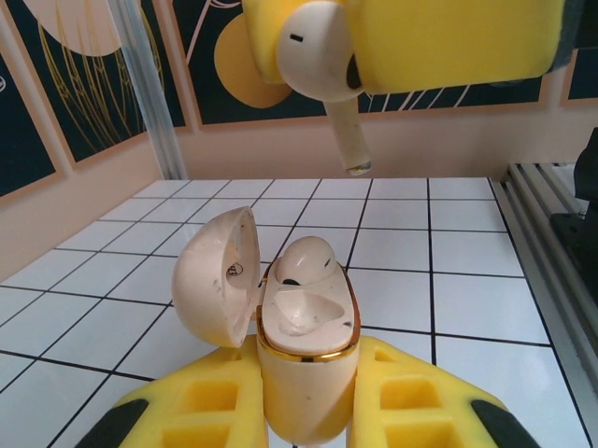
The photo places the pale charging case at <305, 374> at a depth of 6.8 cm.
The Euclidean distance from point <143, 337> to the pale charging case at <305, 374> measures 38.5 cm.
Judging by eye, point <280, 246> is 53.0 cm from the camera.
The 3D distance between point <52, 392> and point <13, 243> comes to 31.8 cm.
Looking at point <377, 161> and point <52, 392>, the one further back is point <377, 161>.
The vector from point <280, 246> to point <489, 354> has a length of 29.5 cm.
In this image, the depth of point <275, 287> is roughly 9.0 cm.
